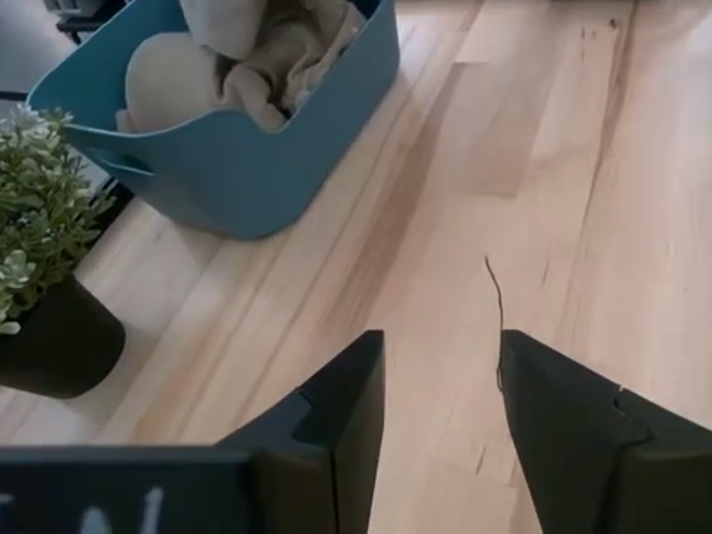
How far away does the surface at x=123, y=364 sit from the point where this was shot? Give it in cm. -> Approx. 33.9 centimetres.
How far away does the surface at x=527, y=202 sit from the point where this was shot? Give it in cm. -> Approx. 31.1 centimetres.
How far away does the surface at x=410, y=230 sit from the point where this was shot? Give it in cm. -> Approx. 32.8 centimetres.
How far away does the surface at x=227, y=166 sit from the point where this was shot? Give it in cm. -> Approx. 31.3 centimetres.
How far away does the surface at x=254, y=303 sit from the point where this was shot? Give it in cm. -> Approx. 33.4 centimetres.
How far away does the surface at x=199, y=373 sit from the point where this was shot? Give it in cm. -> Approx. 31.5 centimetres.
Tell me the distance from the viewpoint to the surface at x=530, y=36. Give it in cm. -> Approx. 41.4 centimetres.
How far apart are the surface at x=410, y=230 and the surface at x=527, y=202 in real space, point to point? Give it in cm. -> Approx. 8.1 centimetres.
